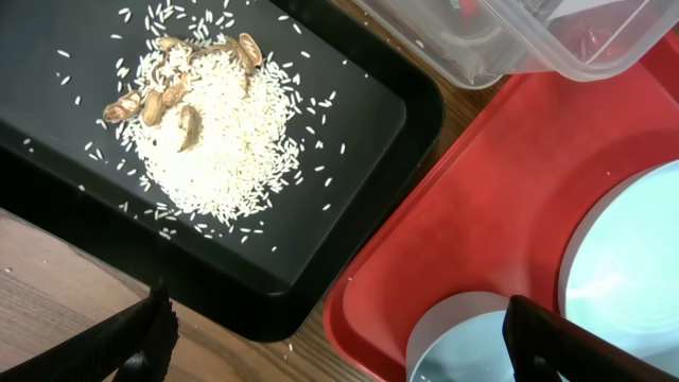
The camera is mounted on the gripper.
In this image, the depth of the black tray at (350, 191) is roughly 23 centimetres.
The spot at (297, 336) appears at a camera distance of 26 centimetres.
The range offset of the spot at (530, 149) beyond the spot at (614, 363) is 18 centimetres.
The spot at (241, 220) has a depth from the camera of 23 centimetres.
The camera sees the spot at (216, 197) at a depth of 23 centimetres.
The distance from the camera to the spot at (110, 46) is 20 centimetres.
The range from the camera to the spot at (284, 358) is 26 centimetres.
